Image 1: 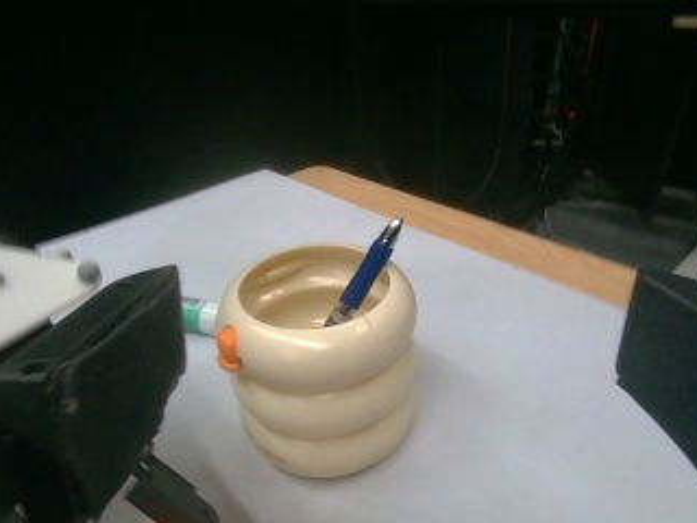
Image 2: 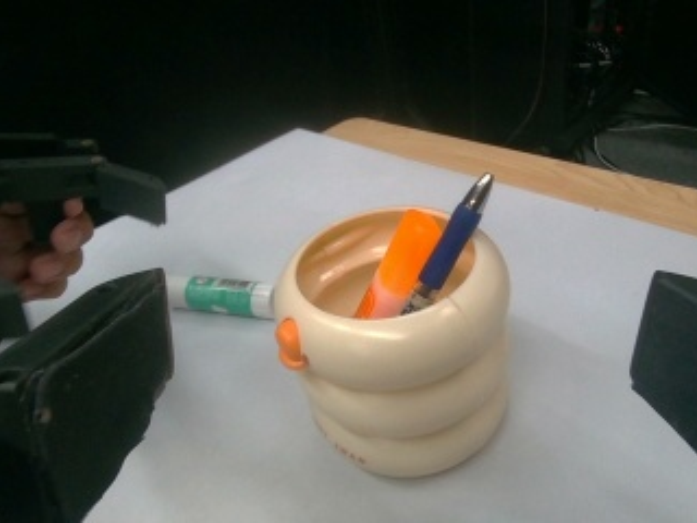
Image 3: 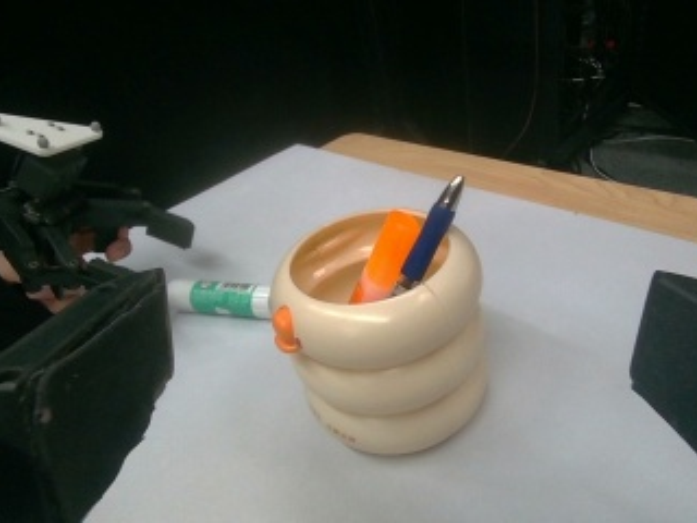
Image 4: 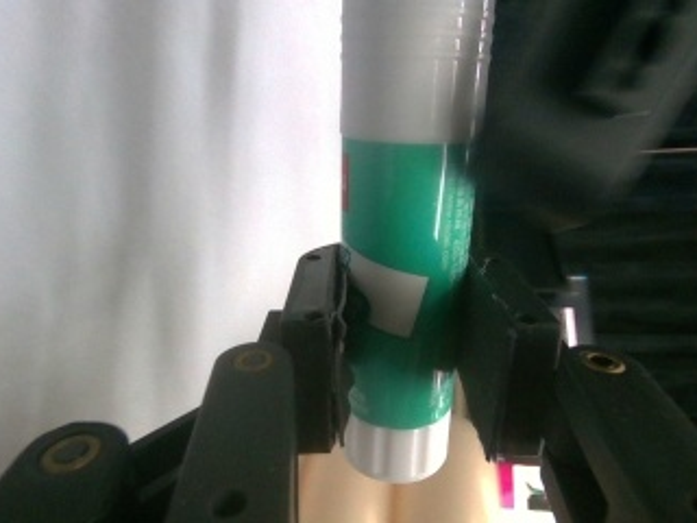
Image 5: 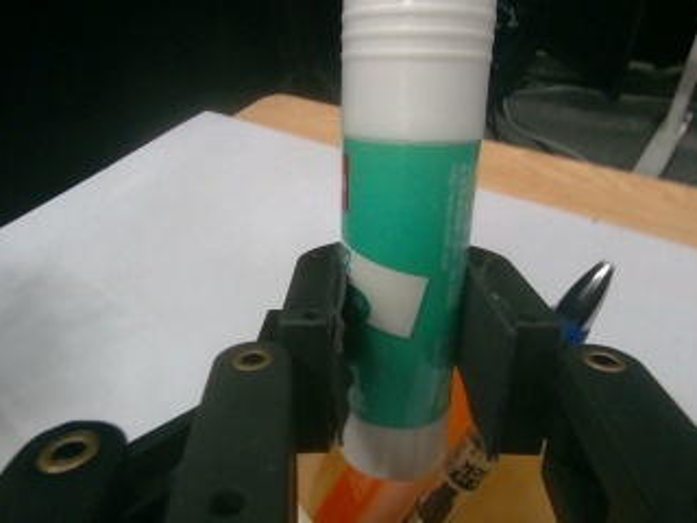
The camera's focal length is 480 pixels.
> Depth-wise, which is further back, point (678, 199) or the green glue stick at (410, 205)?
Point (678, 199)
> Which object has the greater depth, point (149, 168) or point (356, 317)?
Point (149, 168)
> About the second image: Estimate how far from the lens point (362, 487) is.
0.227 meters
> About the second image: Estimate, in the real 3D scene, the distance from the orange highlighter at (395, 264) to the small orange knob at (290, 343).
0.064 meters
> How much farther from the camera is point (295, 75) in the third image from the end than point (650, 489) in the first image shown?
1.092 meters
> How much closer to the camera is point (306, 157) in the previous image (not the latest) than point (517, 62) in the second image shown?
1.063 meters
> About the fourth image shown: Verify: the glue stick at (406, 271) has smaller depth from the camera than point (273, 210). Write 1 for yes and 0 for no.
1
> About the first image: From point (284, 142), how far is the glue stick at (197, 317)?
1.127 meters
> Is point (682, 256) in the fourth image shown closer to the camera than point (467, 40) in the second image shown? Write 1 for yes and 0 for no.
0
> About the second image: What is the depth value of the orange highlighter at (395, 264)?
0.220 meters
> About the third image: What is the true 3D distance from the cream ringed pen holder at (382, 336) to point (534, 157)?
1.524 meters
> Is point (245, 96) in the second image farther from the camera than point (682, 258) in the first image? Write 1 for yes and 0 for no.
0
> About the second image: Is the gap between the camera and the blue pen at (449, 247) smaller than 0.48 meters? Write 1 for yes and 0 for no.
1
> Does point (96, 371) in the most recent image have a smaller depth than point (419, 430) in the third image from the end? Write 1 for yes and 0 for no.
0
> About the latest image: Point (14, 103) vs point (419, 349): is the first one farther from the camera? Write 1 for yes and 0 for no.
1
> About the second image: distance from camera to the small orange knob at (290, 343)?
0.186 meters
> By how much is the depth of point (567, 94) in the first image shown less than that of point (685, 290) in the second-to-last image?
0.299 meters
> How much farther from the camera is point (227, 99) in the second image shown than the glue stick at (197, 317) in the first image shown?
0.787 meters
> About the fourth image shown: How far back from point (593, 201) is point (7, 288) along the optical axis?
0.030 meters
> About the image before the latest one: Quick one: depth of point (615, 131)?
0.065 meters
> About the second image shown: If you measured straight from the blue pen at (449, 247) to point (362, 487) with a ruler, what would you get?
0.123 meters
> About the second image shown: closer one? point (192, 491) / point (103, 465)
Point (103, 465)
